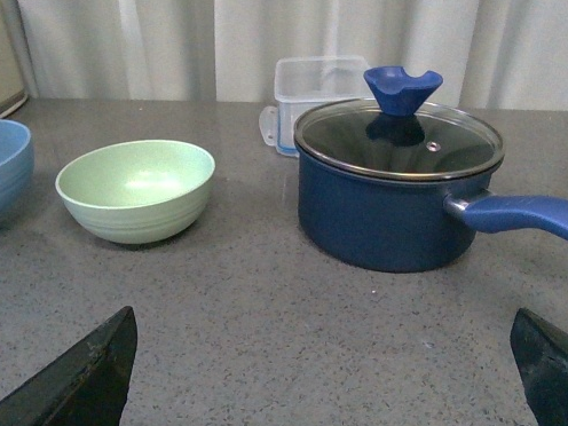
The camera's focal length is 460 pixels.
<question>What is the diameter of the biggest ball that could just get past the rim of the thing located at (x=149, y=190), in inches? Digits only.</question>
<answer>5.0</answer>
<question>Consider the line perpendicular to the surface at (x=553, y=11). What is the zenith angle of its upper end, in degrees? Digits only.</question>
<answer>88</answer>
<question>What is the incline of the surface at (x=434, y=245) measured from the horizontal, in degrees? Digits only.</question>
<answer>85</answer>
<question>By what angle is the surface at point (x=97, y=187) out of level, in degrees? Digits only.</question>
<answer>63</answer>
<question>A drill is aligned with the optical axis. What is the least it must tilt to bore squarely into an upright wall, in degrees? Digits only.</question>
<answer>30</answer>
